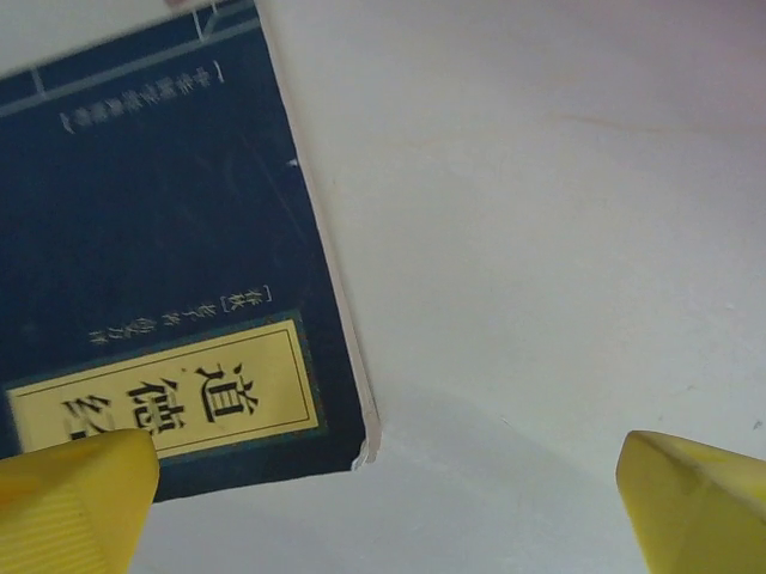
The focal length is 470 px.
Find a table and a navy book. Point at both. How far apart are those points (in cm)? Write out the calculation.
Table: at (551, 215), depth ~ 13.1 cm
Navy book: at (156, 239), depth ~ 13.1 cm
Gap in the image plane ~ 11.1 cm
Depth gap = 13.1 - 13.1 = 0.0 cm
Straight-line distance = sqrt(gap in the image plane**2 + depth gap**2) = sqrt(11.1**2 + 0.0**2) = 11.1 cm
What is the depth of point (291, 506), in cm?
15.3
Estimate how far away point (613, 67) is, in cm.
12.3
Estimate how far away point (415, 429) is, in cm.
14.5
